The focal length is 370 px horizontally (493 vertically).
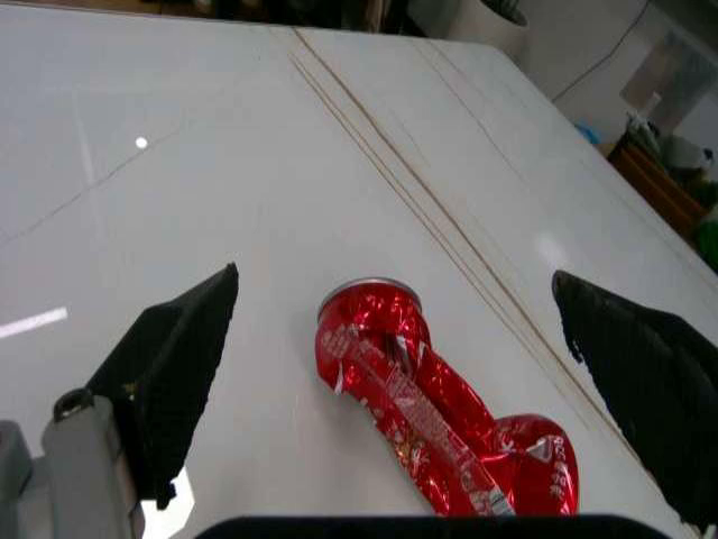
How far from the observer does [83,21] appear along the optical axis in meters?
0.271

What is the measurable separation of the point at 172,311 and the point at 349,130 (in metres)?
0.255

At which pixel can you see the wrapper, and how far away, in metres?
[432,393], 0.170 metres

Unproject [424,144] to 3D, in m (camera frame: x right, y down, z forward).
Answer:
(0.067, -0.095, 0.350)

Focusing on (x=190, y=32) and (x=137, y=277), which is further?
(x=190, y=32)

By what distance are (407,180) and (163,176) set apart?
0.610 feet

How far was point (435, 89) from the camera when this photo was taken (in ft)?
1.386

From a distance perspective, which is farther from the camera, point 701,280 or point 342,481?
point 701,280

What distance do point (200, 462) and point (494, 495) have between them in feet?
0.413

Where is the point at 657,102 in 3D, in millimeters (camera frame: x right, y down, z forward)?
(1045, -447, 1234)

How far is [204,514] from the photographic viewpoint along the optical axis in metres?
0.146

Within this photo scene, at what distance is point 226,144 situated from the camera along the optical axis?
0.256 m

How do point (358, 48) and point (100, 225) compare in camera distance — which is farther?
point (358, 48)

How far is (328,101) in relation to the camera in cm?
33.0

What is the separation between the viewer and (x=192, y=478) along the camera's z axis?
0.151 metres

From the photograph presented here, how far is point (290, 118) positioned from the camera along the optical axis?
29.7 cm

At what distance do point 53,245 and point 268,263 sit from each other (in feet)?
0.349

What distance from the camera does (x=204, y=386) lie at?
9.3 cm
